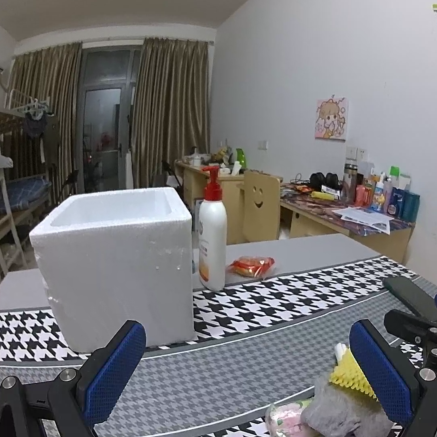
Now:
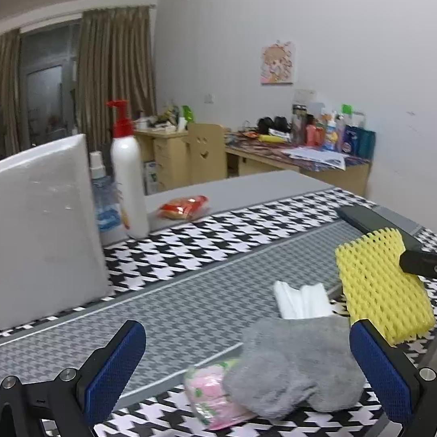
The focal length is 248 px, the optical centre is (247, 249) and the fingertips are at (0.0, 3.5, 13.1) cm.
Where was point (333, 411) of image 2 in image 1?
out of view
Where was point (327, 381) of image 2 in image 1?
[368, 419]
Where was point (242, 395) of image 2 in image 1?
[317, 423]
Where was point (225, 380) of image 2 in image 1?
[304, 413]
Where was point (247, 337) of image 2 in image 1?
[317, 384]
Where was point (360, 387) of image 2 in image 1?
[389, 427]
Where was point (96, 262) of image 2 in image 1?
[188, 310]
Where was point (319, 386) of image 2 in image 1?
[362, 422]
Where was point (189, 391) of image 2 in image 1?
[271, 421]
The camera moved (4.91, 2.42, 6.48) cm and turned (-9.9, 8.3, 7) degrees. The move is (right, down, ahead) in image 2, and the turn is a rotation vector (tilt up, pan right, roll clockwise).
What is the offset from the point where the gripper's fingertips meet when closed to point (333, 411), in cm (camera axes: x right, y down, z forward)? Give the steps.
Match in image 1: out of view, so can't triangulate
Depth by eye ~ 13.9 cm
Right of the camera ~ 6.1 cm
Down from the camera ~ 11.3 cm
From the fingertips = (right, down, depth) - fingertips = (6.1, 11.3, 13.9) - (0.0, 3.5, 13.1) = (6.1, 7.8, 0.8) cm
Between the fingers? no
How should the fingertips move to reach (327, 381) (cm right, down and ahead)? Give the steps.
Match in image 1: (368, 419)
Lens distortion: too large to triangulate
Depth by eye ~ 14.5 cm
Right of the camera ~ 5.5 cm
Down from the camera ~ 9.0 cm
From the fingertips = (right, down, depth) - fingertips = (5.5, 9.0, 14.5) - (0.0, 3.5, 13.1) = (5.5, 5.5, 1.4) cm
Between the fingers? no
